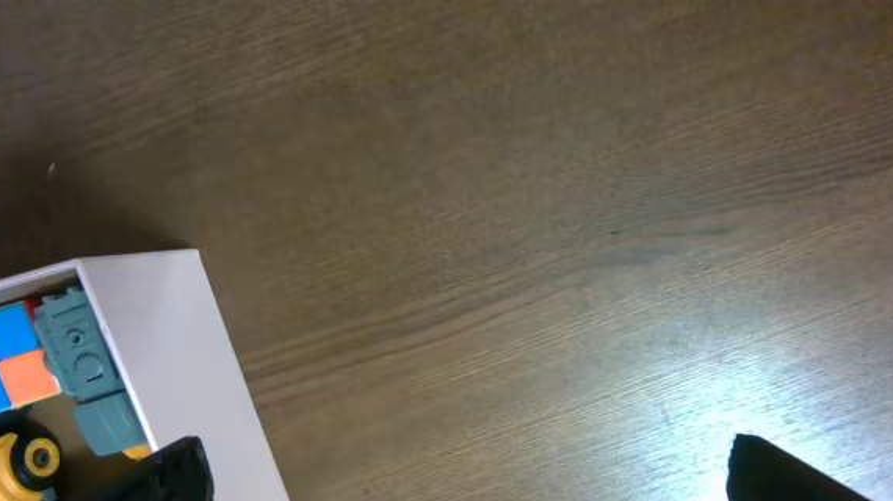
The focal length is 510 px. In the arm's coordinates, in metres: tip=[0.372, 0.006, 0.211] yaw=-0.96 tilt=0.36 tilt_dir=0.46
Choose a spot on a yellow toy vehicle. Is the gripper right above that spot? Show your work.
Yellow toy vehicle: at (10, 467)
Going straight down, the gripper lands at: (437, 309)
Error right in the picture ≈ -0.233 m
Error up in the picture ≈ -0.081 m
Picture right, in the arm's axes = (cos(yaw), sin(yaw)) = (cos(-0.96), sin(-0.96)) = (0.574, -0.819)
Picture up, in the arm's axes = (-sin(yaw), cos(yaw)) = (0.819, 0.574)
Move = error right × picture right + error up × picture up = -0.233 × (0.574, -0.819) + (-0.081) × (0.819, 0.574) = (-0.200, 0.144) m
Target = tip + move = (0.372, 0.006) + (-0.200, 0.144) = (0.172, 0.150) m
Length of the move = √((-0.200)² + 0.144²) = 0.246 m
Lined up (within 0.02 m)? 0.246 ≥ 0.02, so no
